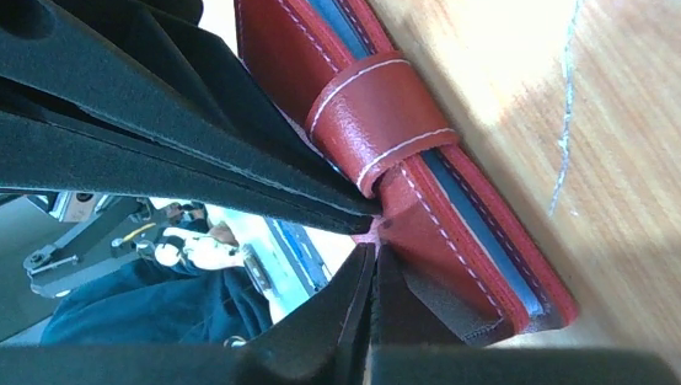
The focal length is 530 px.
[INFO] pixel (76, 64) range from camera: 4 inches
[INFO] camera-to-pixel (363, 26) distance: 4 inches
[INFO] sensor-to-pixel (548, 21) distance: 3 inches
[INFO] pixel (473, 10) vs pixel (97, 90) closest: pixel (473, 10)
[INFO] 3D dist pixel (97, 90) to pixel (548, 21): 3 inches
[INFO] nearer item, pixel (644, 192) vs pixel (558, 322): pixel (644, 192)
